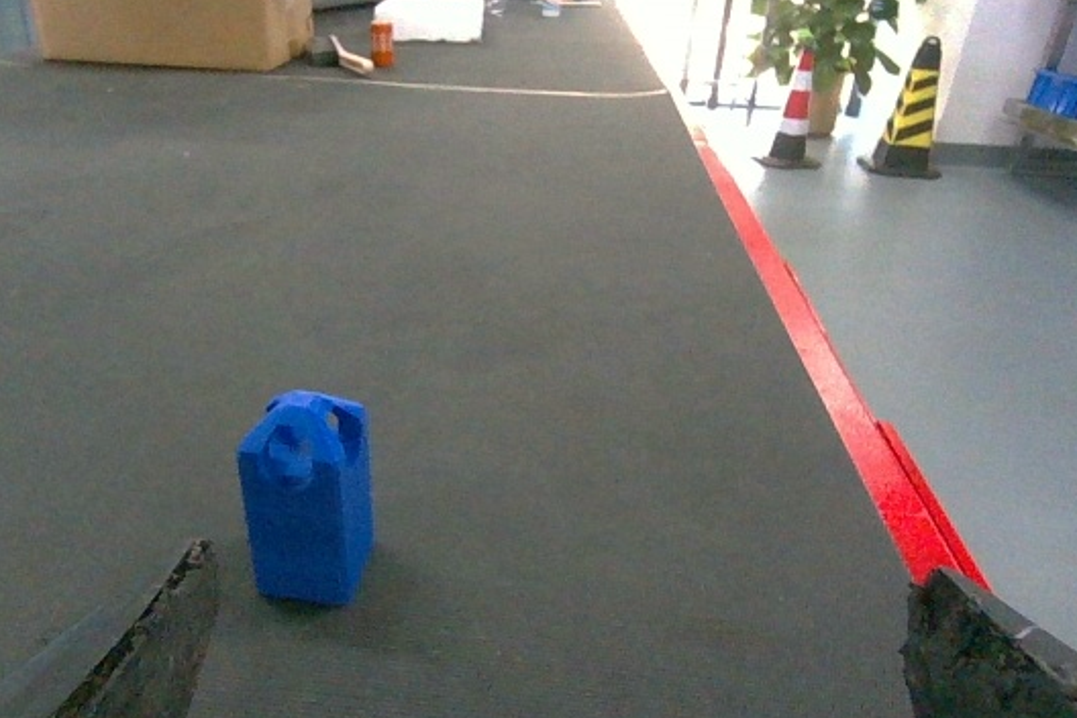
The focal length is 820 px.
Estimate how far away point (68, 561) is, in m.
0.39
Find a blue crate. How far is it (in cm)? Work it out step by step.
Pixel: (304, 457)
Endpoints: (245, 501), (369, 496)
Apparent span = √((369 - 245)² + (501 - 496)²) = 124 px
Real span ≈ 5.5 cm
Depth = focal length × real span / apparent span = 820 × 5.5 / 124 = 36.4 cm
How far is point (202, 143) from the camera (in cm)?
106.1
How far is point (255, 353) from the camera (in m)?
0.57
